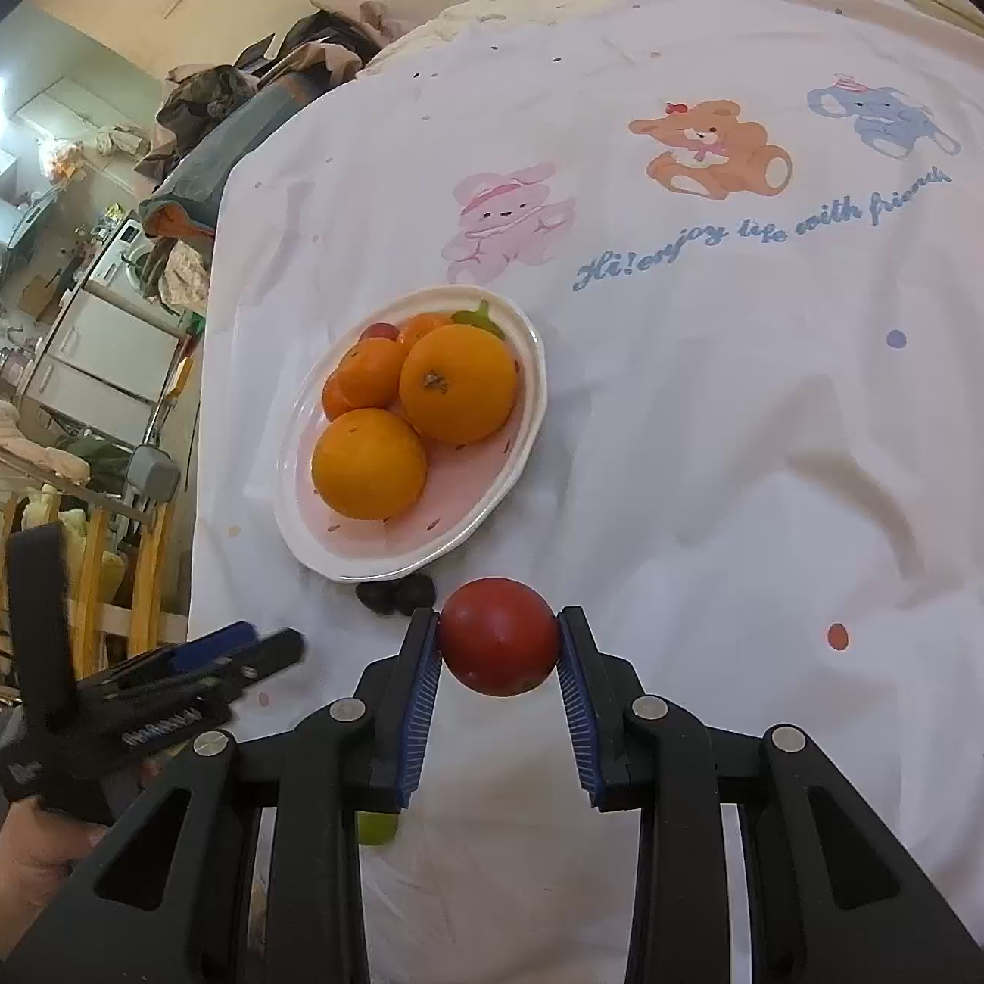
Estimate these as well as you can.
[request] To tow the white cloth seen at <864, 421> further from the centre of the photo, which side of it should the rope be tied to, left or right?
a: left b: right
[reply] b
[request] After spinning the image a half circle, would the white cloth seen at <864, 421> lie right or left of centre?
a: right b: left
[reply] b
